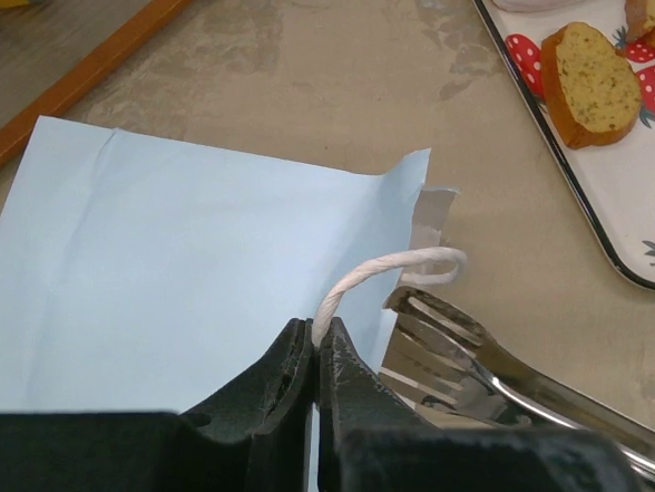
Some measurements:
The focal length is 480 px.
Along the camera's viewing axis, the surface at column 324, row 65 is 42.7 centimetres out.
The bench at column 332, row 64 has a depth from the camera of 42.7 centimetres.
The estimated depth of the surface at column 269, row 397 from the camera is 8.4 centimetres.
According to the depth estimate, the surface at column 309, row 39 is 43.2 centimetres from the camera.
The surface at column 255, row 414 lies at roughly 7.6 centimetres from the camera.
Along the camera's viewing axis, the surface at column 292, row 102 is 42.0 centimetres out.
